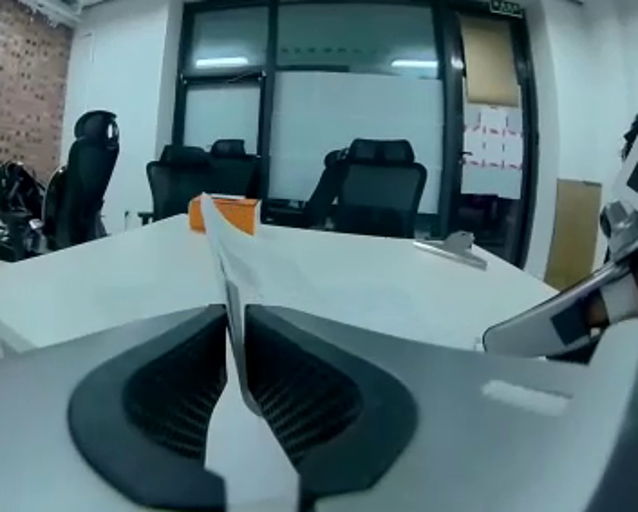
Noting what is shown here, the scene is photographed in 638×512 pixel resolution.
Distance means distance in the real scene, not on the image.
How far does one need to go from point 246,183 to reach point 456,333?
80.52 inches

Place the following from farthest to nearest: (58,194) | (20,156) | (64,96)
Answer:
1. (64,96)
2. (20,156)
3. (58,194)

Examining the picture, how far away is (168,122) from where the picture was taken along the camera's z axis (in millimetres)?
1990

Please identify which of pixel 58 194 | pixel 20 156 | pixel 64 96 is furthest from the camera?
pixel 64 96

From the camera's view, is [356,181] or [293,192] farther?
[293,192]

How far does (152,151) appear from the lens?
1.91m

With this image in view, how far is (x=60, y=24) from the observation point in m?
1.25

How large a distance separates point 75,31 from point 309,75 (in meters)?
2.70

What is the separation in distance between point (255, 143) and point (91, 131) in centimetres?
154.3

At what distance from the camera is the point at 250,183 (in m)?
2.13

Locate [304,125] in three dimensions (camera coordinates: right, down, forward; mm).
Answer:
(-82, -1116, 2206)

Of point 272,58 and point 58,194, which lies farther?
point 272,58

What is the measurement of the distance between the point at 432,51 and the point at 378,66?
0.54 meters

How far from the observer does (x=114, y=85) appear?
1.70m

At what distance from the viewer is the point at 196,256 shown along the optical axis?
1.380ft

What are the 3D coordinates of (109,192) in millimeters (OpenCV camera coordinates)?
(-1958, -510, 2018)

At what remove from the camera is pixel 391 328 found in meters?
0.30

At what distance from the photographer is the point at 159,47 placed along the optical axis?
1616 mm

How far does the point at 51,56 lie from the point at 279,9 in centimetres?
246.7

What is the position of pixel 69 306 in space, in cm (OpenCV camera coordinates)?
(-23.7, 6.9, 20.5)

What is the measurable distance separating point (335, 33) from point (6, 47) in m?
3.10

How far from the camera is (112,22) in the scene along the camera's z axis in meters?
1.48

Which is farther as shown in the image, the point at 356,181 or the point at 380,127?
the point at 380,127
